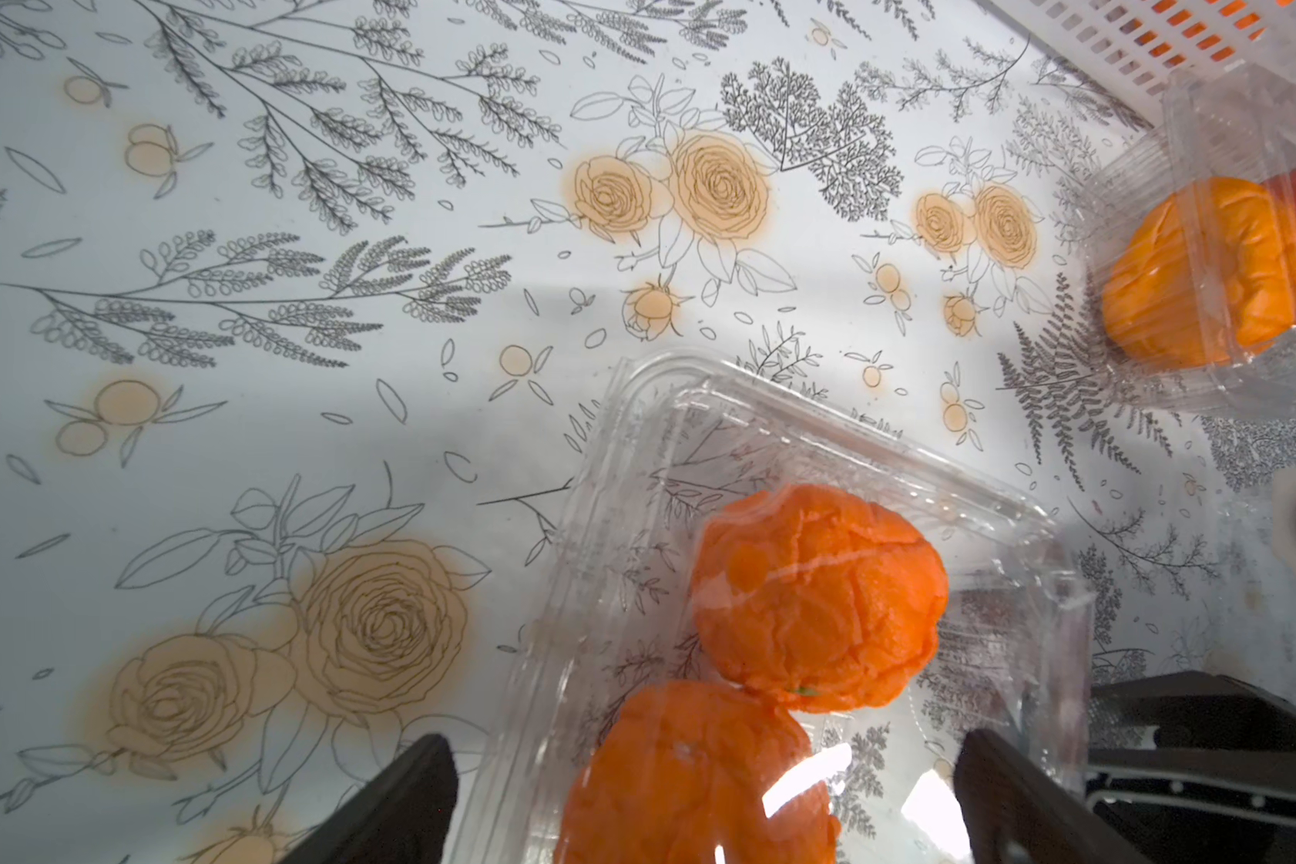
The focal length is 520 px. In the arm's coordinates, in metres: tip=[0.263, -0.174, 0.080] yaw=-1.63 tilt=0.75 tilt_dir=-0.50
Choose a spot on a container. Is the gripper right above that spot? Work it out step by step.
Container: at (704, 435)
Where the gripper would land: (619, 684)
Gap right in the picture ≈ 0.027 m
Gap up in the picture ≈ 0.074 m
Picture right, in the arm's axes = (cos(yaw), sin(yaw)) = (cos(-1.63), sin(-1.63)) = (-0.059, -0.998)
Picture up, in the arm's axes = (-sin(yaw), cos(yaw)) = (0.998, -0.059)
Move = gap right × picture right + gap up × picture up = 0.027 × (-0.059, -0.998) + 0.074 × (0.998, -0.059) = (0.072, -0.031) m
Target = tip + move = (0.263, -0.174) + (0.072, -0.031) = (0.335, -0.205) m
Length of the move = √(0.072² + (-0.031)²) = 0.078 m
Lined up (within 0.02 m)? 0.078 ≥ 0.02, so no
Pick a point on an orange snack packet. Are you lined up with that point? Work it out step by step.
Orange snack packet: at (1270, 258)
Where the gripper would land: (619, 684)
Gap right in the picture ≈ 0.246 m
Gap up in the picture ≈ 0.146 m
Picture right, in the arm's axes = (cos(yaw), sin(yaw)) = (cos(-1.63), sin(-1.63)) = (-0.059, -0.998)
Picture up, in the arm's axes = (-sin(yaw), cos(yaw)) = (0.998, -0.059)
Move = gap right × picture right + gap up × picture up = 0.246 × (-0.059, -0.998) + 0.146 × (0.998, -0.059) = (0.131, -0.254) m
Target = tip + move = (0.263, -0.174) + (0.131, -0.254) = (0.394, -0.428) m
Length of the move = √(0.131² + (-0.254)²) = 0.286 m
Lined up (within 0.02 m)? 0.286 ≥ 0.02, so no
